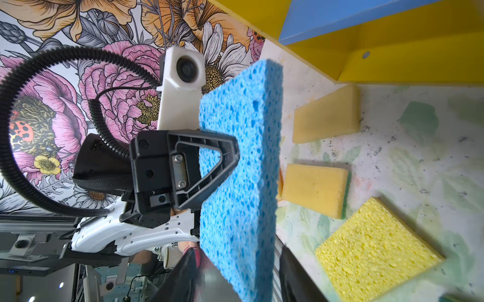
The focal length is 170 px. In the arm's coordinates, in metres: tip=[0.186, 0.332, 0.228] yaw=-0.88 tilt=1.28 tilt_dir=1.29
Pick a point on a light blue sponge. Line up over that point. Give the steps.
Light blue sponge: pixel (241, 109)
Spot straight below the gripper: (401, 249)
Offset right in the picture ≈ 0.029 m (measured in the arm's xy plane; from this camera angle, the point appears left of the landing spot)
Offset up in the picture ≈ 0.071 m
Picture right, in the arm's axes = (cos(yaw), sin(yaw)) = (cos(-0.88), sin(-0.88)) = (0.637, -0.771)
Picture up, in the arm's axes = (-sin(yaw), cos(yaw)) = (0.771, 0.637)
Move = offset right * picture right + offset up * picture up = 0.029 * (0.637, -0.771) + 0.071 * (0.771, 0.637) = (0.073, 0.023) m
Target = tip + move = (0.186, 0.332) + (0.073, 0.023) = (0.259, 0.355) m
Length of the move = sqrt(0.073^2 + 0.023^2) = 0.077 m
Lined up already (within 0.02 m)? 0.077 >= 0.02, so no
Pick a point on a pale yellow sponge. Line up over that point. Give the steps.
Pale yellow sponge: pixel (373, 254)
Spot straight below the gripper: (401, 249)
Offset right in the picture ≈ -0.029 m
Offset up in the picture ≈ -0.005 m
Picture right, in the arm's axes = (cos(yaw), sin(yaw)) = (cos(-0.88), sin(-0.88)) = (0.637, -0.771)
Picture up, in the arm's axes = (-sin(yaw), cos(yaw)) = (0.771, 0.637)
Move = offset right * picture right + offset up * picture up = -0.029 * (0.637, -0.771) + (-0.005) * (0.771, 0.637) = (-0.022, 0.019) m
Target = tip + move = (0.186, 0.332) + (-0.022, 0.019) = (0.164, 0.351) m
Length of the move = sqrt((-0.022)^2 + 0.019^2) = 0.029 m
Lined up already (within 0.02 m)? 0.029 >= 0.02, so no
